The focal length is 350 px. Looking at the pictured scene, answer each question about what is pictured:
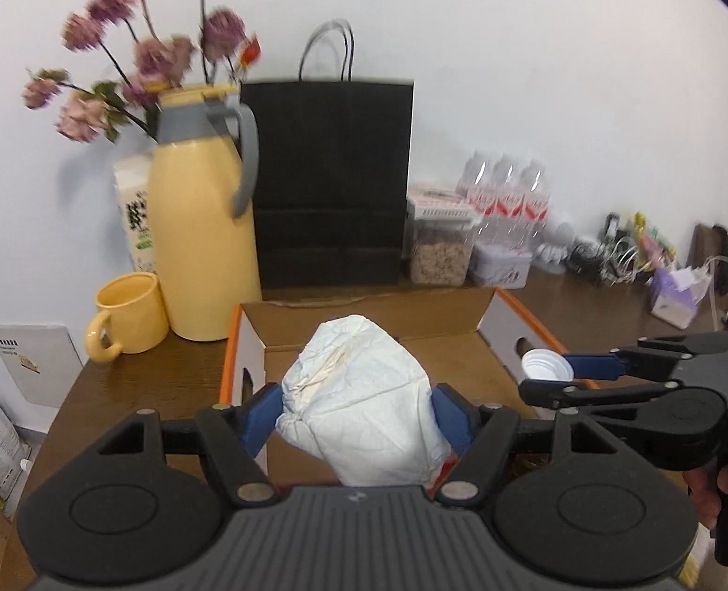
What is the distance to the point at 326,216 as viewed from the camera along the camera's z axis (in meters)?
0.52

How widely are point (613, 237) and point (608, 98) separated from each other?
334 mm

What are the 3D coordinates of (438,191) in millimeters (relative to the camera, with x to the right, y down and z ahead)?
(125, -175, 560)

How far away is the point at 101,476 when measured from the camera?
50 millimetres

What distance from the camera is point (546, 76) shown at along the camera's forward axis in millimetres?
527

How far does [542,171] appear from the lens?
59.3cm

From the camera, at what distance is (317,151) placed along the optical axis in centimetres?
47.4

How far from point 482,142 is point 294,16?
413mm

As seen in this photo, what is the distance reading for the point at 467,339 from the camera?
0.45 metres

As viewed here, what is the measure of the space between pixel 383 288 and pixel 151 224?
0.36 m

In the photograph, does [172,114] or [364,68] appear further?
[364,68]

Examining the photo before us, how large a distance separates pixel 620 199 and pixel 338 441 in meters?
0.91

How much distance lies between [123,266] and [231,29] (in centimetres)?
53.0

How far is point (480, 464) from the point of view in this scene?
0.07 m

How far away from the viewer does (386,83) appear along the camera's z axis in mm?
425

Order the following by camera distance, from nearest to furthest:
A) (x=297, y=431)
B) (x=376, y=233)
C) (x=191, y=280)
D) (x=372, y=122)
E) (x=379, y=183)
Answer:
(x=297, y=431)
(x=191, y=280)
(x=372, y=122)
(x=379, y=183)
(x=376, y=233)

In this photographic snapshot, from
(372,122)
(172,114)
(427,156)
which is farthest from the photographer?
(427,156)

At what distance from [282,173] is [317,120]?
9.4 centimetres

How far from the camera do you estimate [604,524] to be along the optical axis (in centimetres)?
4.0

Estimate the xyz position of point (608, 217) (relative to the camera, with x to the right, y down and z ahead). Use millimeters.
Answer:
(600, -195, 688)

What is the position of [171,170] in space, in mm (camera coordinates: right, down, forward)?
(-211, -140, 325)

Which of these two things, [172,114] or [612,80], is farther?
[612,80]

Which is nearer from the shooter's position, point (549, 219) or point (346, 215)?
point (346, 215)
